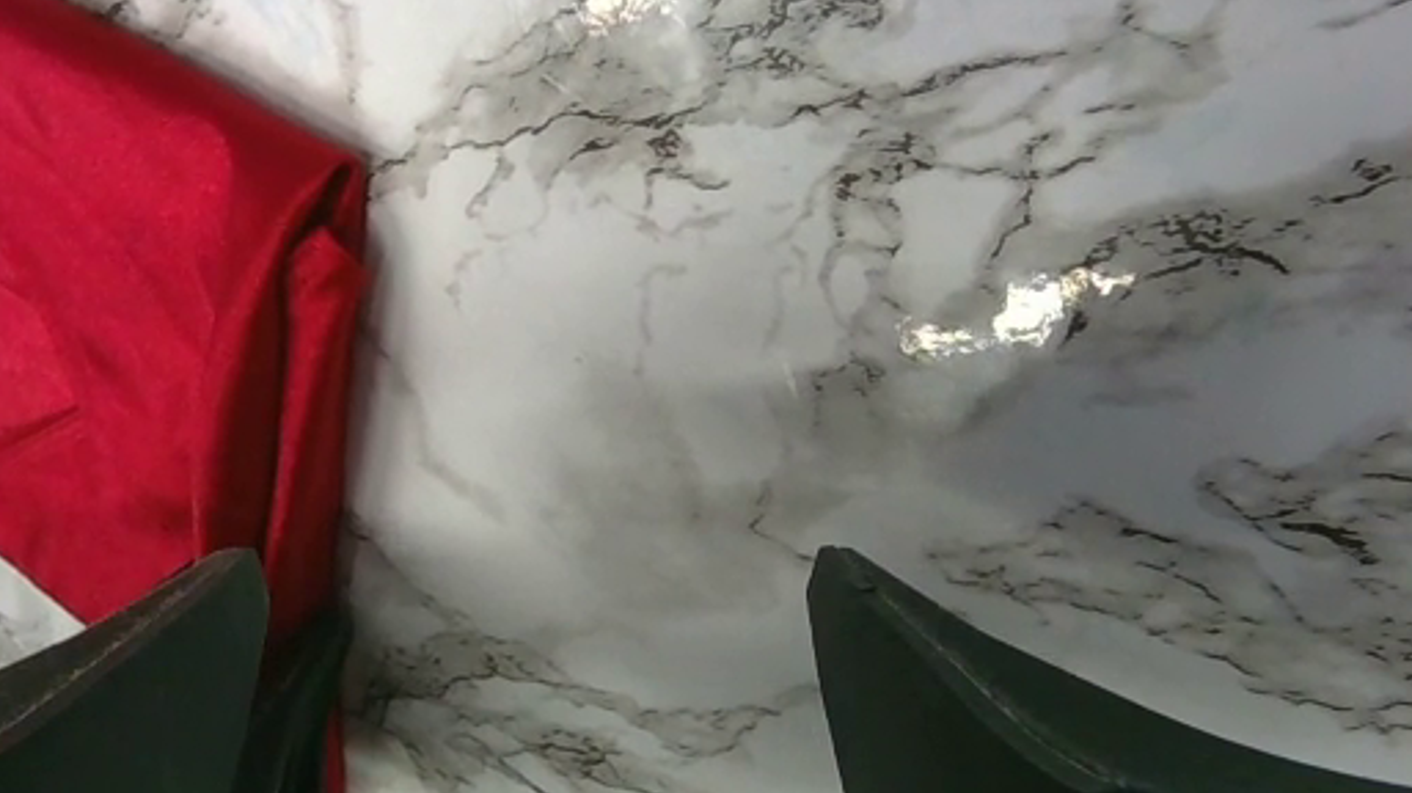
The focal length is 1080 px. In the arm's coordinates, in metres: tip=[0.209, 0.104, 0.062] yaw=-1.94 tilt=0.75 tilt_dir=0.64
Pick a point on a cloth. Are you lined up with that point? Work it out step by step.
Cloth: at (94, 257)
Going straight down, the gripper lands at: (721, 435)
Offset right in the picture ≈ -0.181 m
Offset up in the picture ≈ -0.004 m
Picture right, in the arm's axes = (cos(yaw), sin(yaw)) = (cos(-1.94), sin(-1.94)) = (-0.361, -0.933)
Picture up, in the arm's axes = (-sin(yaw), cos(yaw)) = (0.933, -0.361)
Move = offset right * picture right + offset up * picture up = -0.181 * (-0.361, -0.933) + (-0.004) * (0.933, -0.361) = (0.062, 0.170) m
Goal = tip + move = (0.209, 0.104) + (0.062, 0.170) = (0.271, 0.274) m
Distance to move = sqrt(0.062^2 + 0.170^2) = 0.181 m
Lined up (within 0.02 m)? 0.181 >= 0.02, so no
